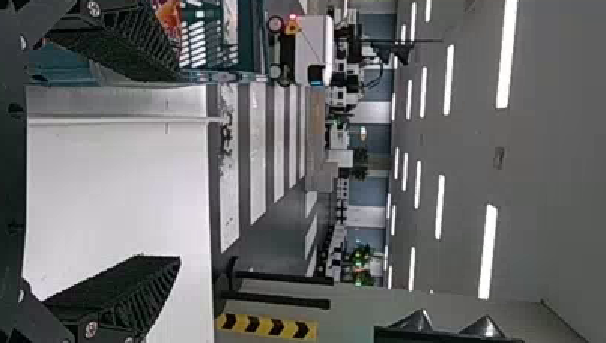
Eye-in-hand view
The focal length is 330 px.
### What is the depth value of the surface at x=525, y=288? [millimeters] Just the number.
3112

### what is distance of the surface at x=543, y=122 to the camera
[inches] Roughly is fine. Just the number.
116

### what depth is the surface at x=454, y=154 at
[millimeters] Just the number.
5523

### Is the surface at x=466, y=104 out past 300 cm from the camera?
yes

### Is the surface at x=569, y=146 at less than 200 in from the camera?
yes

